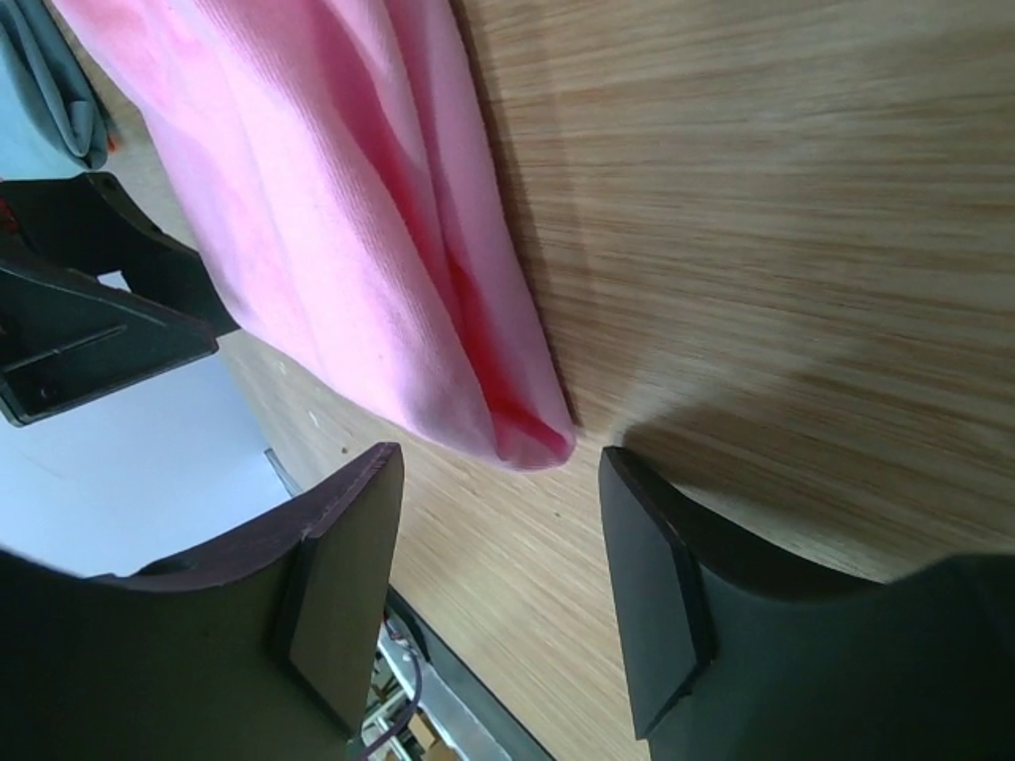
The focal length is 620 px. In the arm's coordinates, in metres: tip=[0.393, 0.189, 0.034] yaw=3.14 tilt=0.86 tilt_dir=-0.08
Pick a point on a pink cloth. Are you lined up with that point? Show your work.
Pink cloth: pixel (314, 126)
Spot straight below the gripper: (507, 448)
Gap right in the picture ≈ -0.039 m
Gap up in the picture ≈ 0.070 m
Picture right, in the arm's axes = (cos(yaw), sin(yaw)) = (cos(3.14), sin(3.14)) = (-1.000, 0.002)
Picture up, in the arm's axes = (-sin(yaw), cos(yaw)) = (-0.002, -1.000)
Move = gap right * picture right + gap up * picture up = -0.039 * (-1.000, 0.002) + 0.070 * (-0.002, -1.000) = (0.039, -0.070) m
Goal = tip + move = (0.393, 0.189) + (0.039, -0.070) = (0.432, 0.119) m
Length of the move = sqrt(0.039^2 + (-0.070)^2) = 0.080 m
Lined up (within 0.02 m)? 0.080 >= 0.02, so no
